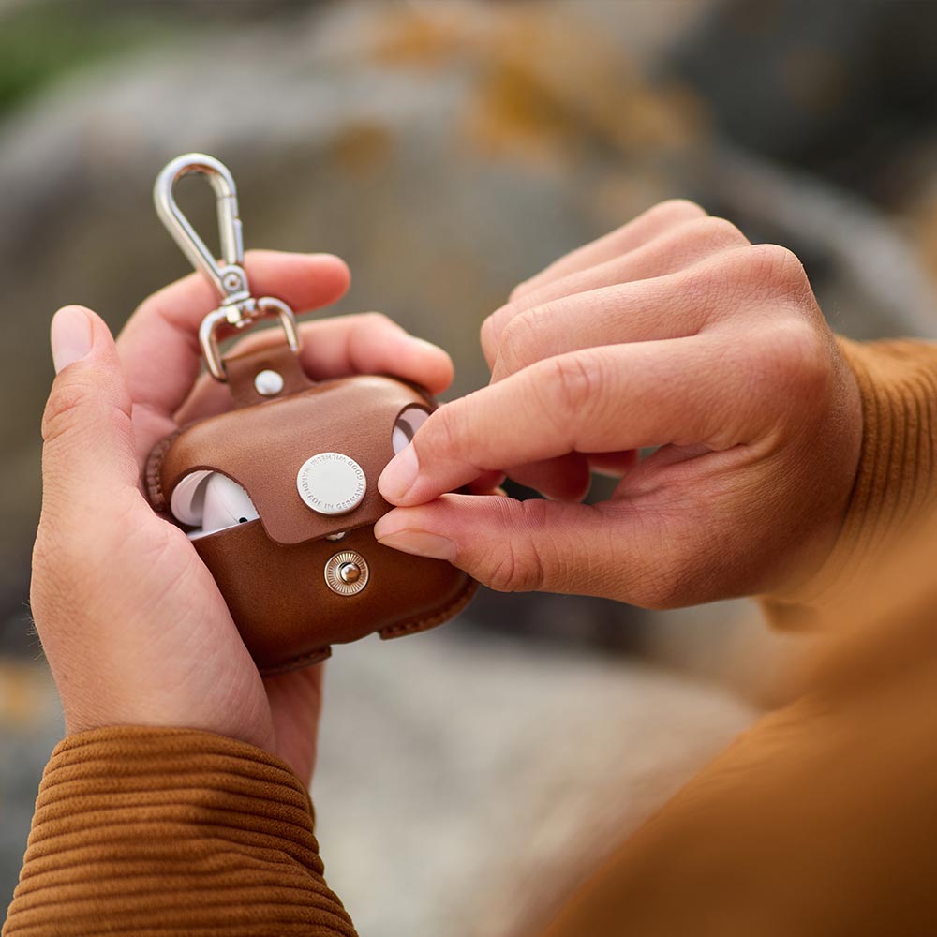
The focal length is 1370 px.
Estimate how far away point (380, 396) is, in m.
0.30
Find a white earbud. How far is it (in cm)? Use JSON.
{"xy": [211, 503], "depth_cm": 29.6}
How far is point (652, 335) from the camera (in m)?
0.28
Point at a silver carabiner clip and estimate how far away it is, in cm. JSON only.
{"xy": [209, 265], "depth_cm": 32.6}
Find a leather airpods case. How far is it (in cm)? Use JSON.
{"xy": [291, 475], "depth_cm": 28.9}
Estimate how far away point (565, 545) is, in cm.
28.2
